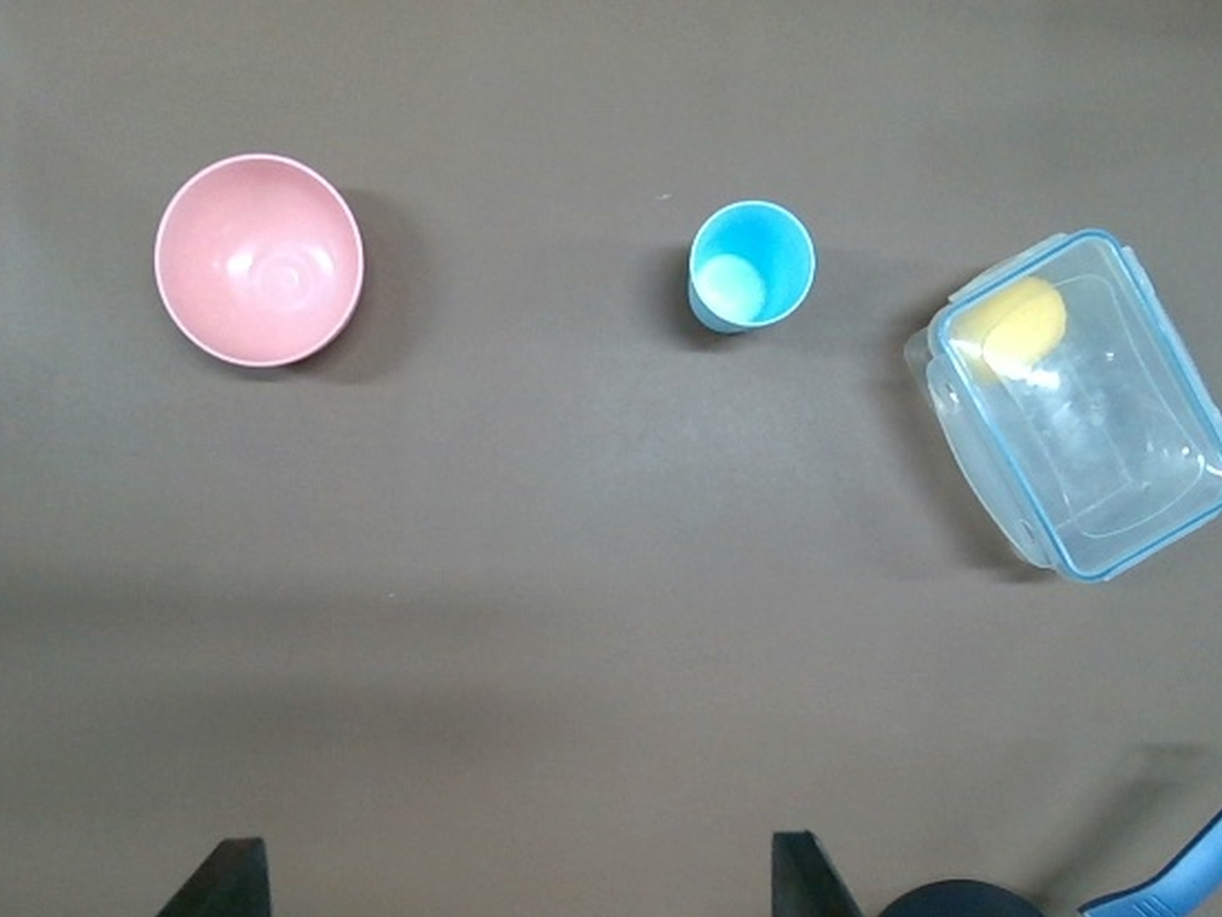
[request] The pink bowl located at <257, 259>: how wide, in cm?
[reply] Maybe 13.2 cm.
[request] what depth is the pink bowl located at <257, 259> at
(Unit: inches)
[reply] Roughly 22.7 in from the viewpoint.
